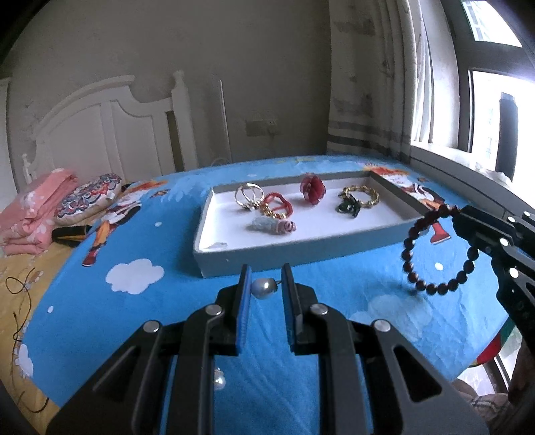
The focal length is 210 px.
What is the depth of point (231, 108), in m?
0.880
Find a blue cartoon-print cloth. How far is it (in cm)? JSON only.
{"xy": [140, 301], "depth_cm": 17.0}
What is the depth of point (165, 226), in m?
0.298
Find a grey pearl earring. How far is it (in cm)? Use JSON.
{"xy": [263, 288], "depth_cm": 12.0}
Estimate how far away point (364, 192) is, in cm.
33.5
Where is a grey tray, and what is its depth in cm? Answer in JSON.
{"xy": [301, 249], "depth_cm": 19.3}
